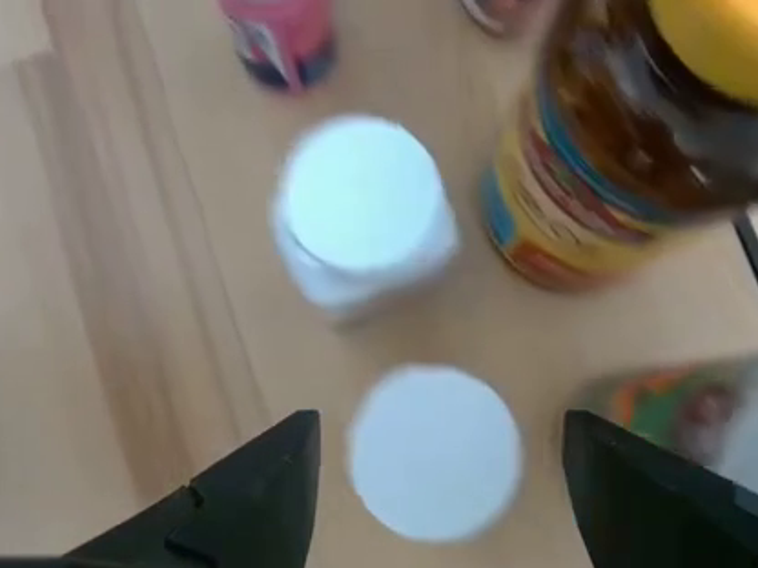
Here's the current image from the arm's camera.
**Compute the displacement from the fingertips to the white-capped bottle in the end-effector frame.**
Left by 0.0cm, down by 3.1cm, forward by 4.1cm

